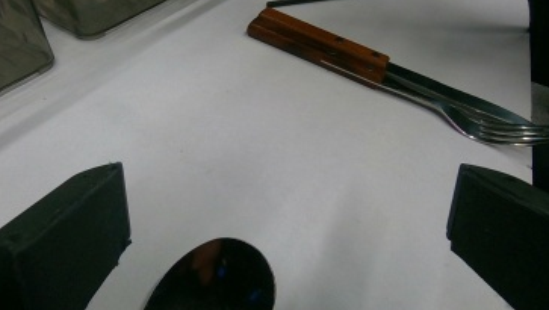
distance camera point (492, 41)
28.9 cm
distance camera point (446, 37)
28.2 cm
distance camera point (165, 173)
15.1 cm
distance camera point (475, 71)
25.3 cm
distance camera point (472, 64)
25.9 cm
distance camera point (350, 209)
15.5 cm
